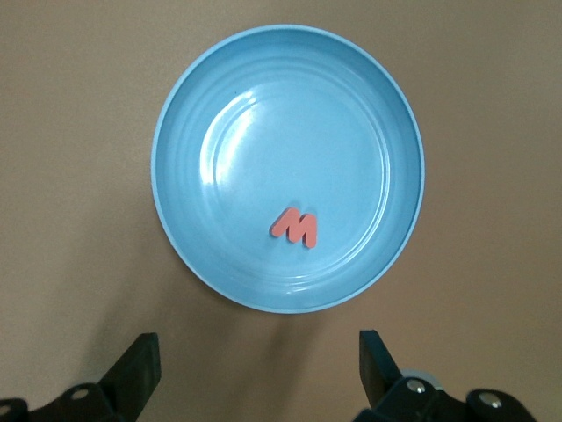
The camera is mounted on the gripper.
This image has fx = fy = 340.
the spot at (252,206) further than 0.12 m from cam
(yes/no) yes
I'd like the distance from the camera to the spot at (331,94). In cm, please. 26.1 cm
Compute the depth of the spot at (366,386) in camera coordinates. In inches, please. 5.4 in
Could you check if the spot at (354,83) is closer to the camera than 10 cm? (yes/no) no
